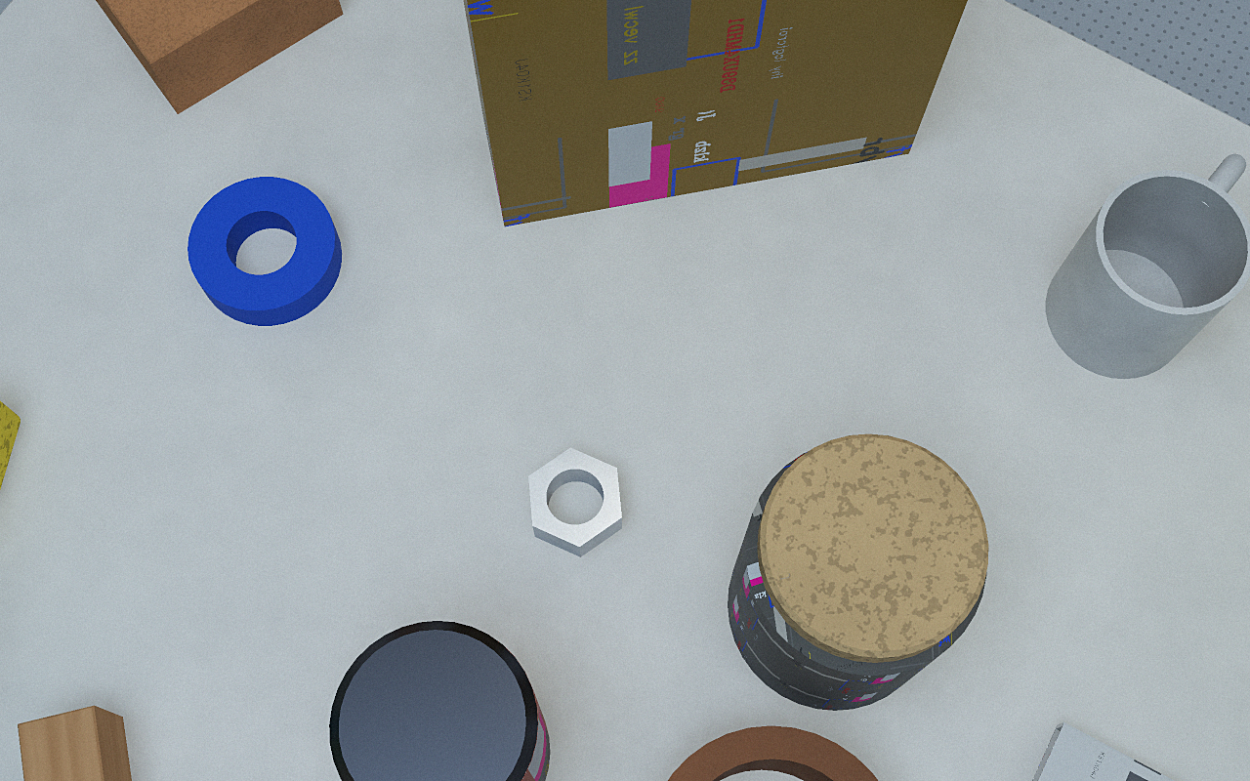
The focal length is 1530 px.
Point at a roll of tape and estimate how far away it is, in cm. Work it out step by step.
Pixel: (248, 218)
Opposite edges: (228, 186), (302, 315)
Apparent size = √((302 - 228)² + (315 - 186)²) = 149 px
Physical size ≈ 7.0 cm
Distance = focal length × physical size / apparent size = 1530 × 7.0 / 149 = 71.9 cm
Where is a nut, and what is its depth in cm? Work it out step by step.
Pixel: (562, 474)
Opposite edges: (570, 448), (580, 557)
Apparent size = √((580 - 570)² + (557 - 448)²) = 109 px
Physical size ≈ 4.7 cm
Distance = focal length × physical size / apparent size = 1530 × 4.7 / 109 = 66.0 cm
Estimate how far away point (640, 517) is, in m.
0.675
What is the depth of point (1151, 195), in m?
0.660
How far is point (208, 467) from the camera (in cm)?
68.2
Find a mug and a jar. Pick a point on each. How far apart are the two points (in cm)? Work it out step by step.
Mug: pixel (1161, 261), depth ≈ 70.6 cm
Jar: pixel (856, 571), depth ≈ 54.0 cm
Gap in the image plane ≈ 20.7 cm
Depth gap = 70.6 - 54.0 = 16.6 cm
Distance = √(gap in the image plane² + depth gap²) = √(20.7² + 16.6²) = 26.5 cm
